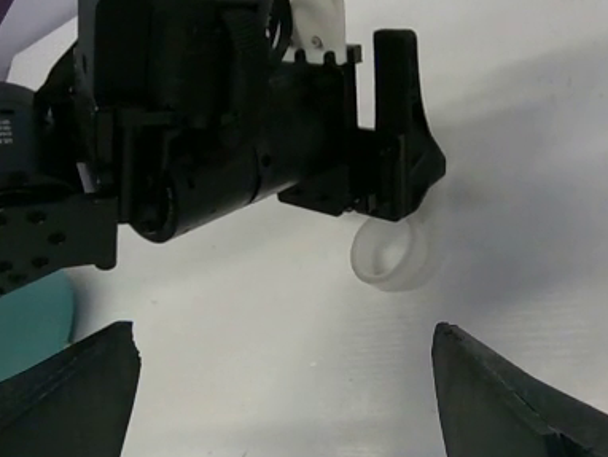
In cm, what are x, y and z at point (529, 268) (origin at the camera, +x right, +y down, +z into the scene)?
(13.0, 2.3, 35.9)

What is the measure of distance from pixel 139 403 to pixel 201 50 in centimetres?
36.8

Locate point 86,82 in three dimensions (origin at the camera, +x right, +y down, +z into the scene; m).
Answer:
(-0.080, -0.054, 0.233)

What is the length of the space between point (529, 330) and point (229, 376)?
22.4cm

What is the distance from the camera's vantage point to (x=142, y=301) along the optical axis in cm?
56.1

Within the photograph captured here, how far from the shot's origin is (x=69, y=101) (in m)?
0.257

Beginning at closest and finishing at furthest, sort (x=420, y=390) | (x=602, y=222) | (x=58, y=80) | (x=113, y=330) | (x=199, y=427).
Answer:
(x=113, y=330)
(x=58, y=80)
(x=602, y=222)
(x=420, y=390)
(x=199, y=427)

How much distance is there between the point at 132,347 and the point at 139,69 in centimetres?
11.9

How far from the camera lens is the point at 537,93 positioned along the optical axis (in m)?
0.399

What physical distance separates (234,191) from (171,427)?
0.902 feet

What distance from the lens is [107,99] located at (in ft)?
0.754

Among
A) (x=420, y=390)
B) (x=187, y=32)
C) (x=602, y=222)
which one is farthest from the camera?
(x=420, y=390)

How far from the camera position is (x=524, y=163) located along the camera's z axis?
0.386m

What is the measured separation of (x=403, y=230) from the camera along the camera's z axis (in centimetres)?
41.2

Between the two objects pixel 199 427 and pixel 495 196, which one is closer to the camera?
pixel 495 196

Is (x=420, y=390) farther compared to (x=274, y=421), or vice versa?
(x=274, y=421)

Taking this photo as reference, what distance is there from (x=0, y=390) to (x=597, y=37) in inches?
15.63

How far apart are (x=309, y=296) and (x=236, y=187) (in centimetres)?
18.3

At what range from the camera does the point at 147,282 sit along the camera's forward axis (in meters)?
0.567

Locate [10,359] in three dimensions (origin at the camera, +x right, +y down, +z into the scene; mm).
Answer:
(-259, 115, 544)

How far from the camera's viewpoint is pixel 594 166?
35.9cm

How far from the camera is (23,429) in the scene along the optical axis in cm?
9.0

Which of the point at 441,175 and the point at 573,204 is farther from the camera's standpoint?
the point at 441,175
